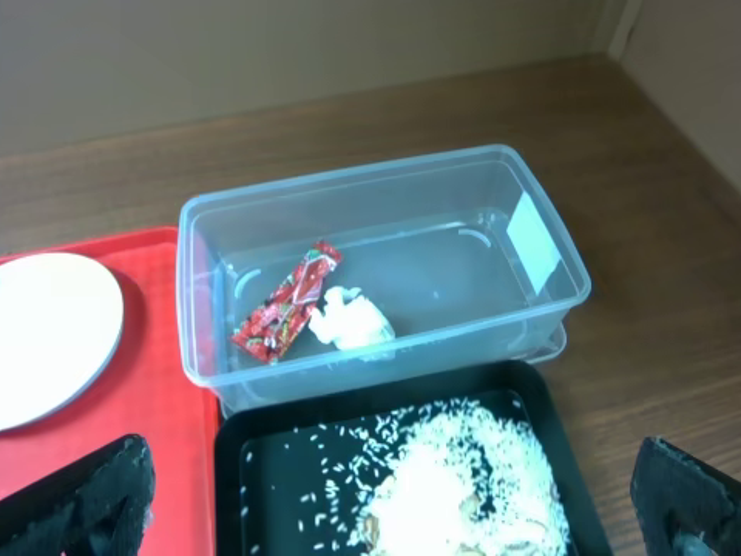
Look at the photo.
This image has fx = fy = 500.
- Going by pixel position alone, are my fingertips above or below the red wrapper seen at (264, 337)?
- below
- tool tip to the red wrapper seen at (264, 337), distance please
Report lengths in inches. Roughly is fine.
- approx. 15 in
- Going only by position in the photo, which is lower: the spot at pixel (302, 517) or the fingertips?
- the spot at pixel (302, 517)
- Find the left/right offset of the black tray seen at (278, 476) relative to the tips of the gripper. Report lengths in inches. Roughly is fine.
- 4 in left
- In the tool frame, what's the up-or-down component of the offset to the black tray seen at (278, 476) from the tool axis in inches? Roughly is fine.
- 10 in down
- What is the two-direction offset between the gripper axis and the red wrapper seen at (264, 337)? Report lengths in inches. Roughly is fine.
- 5 in left and 7 in down
